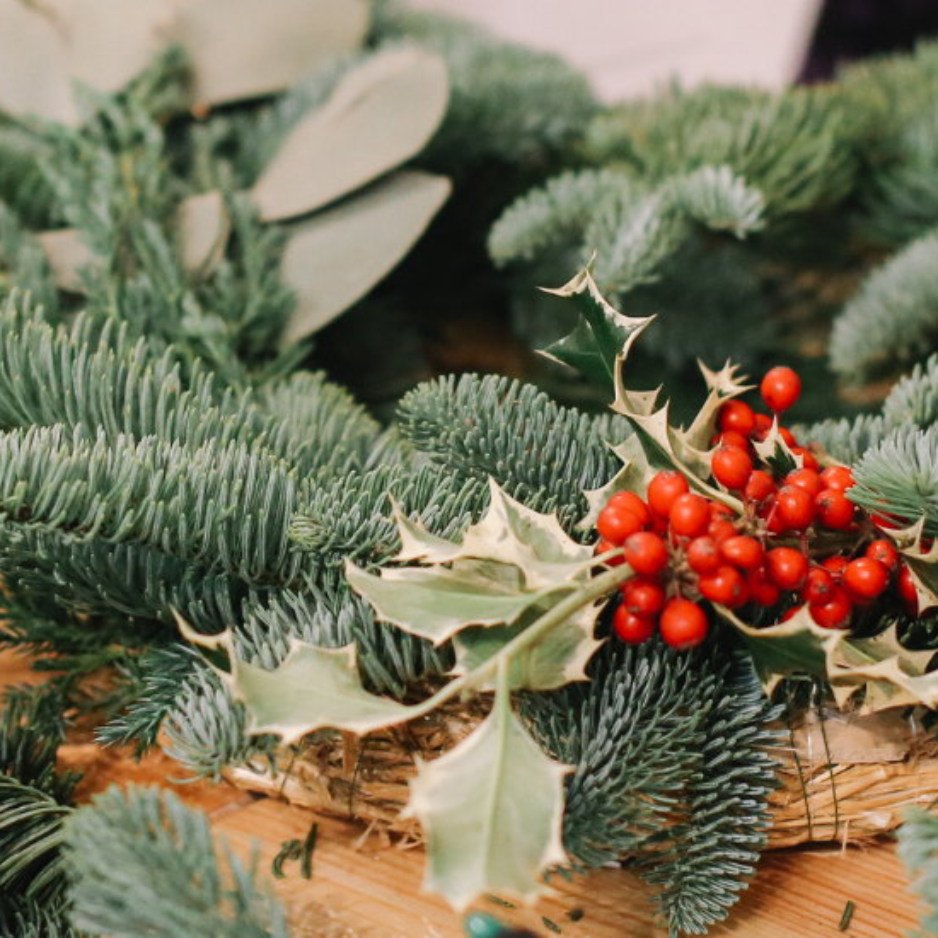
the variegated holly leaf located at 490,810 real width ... 3.7 cm
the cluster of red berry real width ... 7.7 cm
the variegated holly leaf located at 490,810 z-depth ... 45.9 cm
